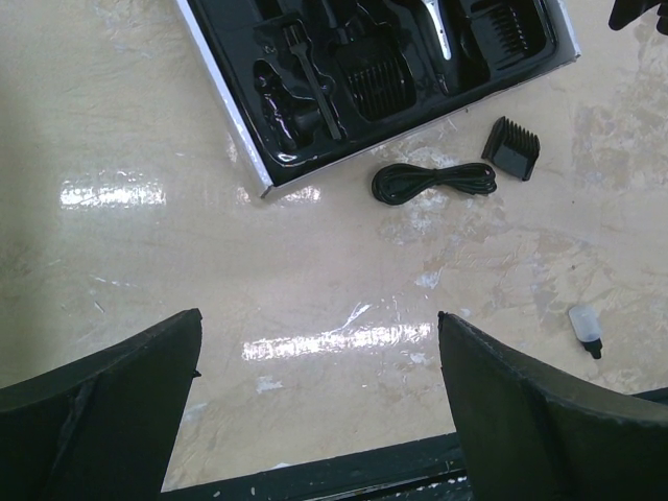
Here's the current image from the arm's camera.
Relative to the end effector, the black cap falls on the right.
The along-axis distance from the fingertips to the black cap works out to 109 mm.
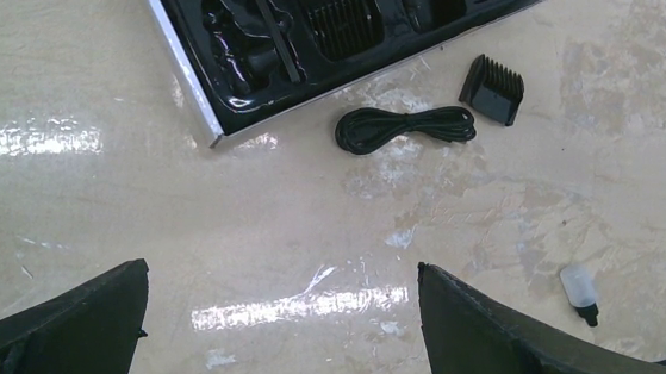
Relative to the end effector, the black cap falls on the right.
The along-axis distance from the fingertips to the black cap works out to 105 mm.
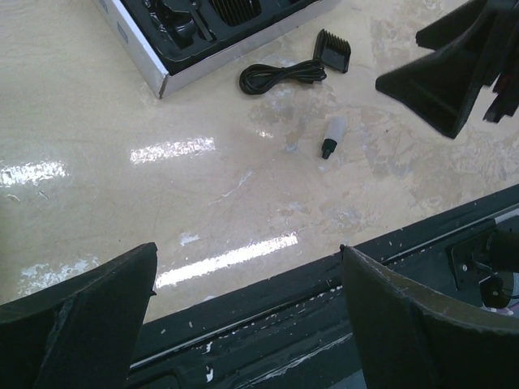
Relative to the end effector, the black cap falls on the right.
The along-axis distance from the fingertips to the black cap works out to 230 mm.
